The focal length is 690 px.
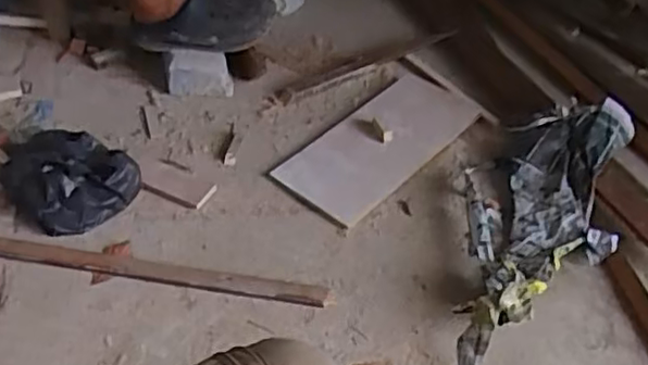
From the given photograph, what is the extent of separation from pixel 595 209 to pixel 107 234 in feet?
2.558

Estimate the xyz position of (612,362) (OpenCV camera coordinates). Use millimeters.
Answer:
(405, 252, 965)

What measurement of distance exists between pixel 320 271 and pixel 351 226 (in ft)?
0.379

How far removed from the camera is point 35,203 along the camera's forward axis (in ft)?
3.415

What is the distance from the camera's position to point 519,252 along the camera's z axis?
1072 mm

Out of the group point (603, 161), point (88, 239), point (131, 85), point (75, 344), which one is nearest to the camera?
point (75, 344)

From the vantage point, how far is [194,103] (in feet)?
4.246

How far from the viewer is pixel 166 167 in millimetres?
1157

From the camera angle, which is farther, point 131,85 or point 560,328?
point 131,85

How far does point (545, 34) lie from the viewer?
1.542 meters

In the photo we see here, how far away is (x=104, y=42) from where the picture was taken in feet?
4.661

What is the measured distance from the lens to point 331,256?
1.046 metres

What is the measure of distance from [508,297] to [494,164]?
1.111 ft

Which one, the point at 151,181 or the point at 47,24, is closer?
the point at 151,181

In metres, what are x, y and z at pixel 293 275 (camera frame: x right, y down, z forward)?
(-0.046, 0.137, 1.017)

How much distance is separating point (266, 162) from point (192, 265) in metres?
0.246

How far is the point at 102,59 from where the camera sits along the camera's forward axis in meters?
1.381

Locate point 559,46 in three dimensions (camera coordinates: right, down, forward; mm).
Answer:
(514, -298, 1503)

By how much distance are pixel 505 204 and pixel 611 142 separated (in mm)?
225

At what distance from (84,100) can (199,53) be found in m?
0.243

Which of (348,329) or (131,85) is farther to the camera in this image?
(131,85)

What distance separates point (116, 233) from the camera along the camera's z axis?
107.1 centimetres

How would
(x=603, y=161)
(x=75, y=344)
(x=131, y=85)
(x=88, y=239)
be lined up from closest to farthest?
1. (x=75, y=344)
2. (x=88, y=239)
3. (x=603, y=161)
4. (x=131, y=85)
